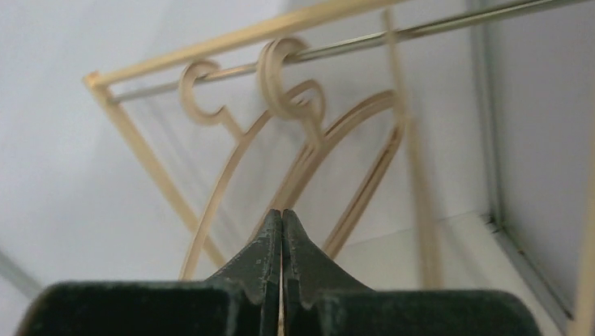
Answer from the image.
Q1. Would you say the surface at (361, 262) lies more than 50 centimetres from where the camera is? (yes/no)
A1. yes

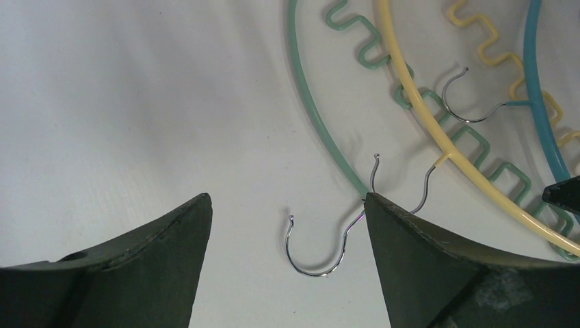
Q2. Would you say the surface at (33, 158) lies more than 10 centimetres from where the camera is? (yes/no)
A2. yes

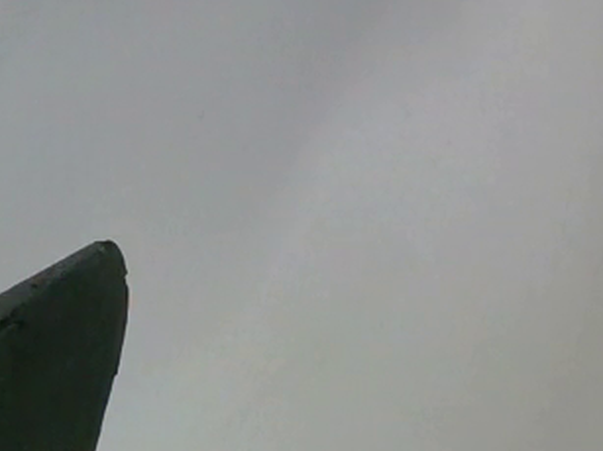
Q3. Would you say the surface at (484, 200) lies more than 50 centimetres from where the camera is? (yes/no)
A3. no

